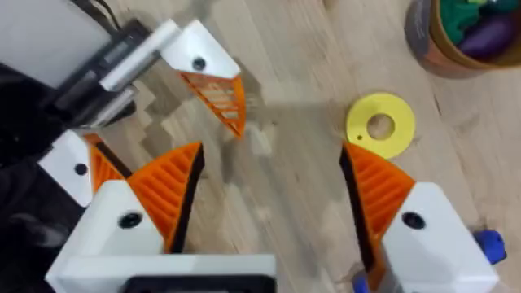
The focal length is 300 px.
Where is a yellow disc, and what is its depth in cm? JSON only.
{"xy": [380, 102], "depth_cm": 38.6}
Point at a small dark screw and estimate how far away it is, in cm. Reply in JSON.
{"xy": [80, 168], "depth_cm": 24.5}
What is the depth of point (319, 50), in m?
0.397
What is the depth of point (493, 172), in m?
0.406
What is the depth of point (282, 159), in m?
0.417
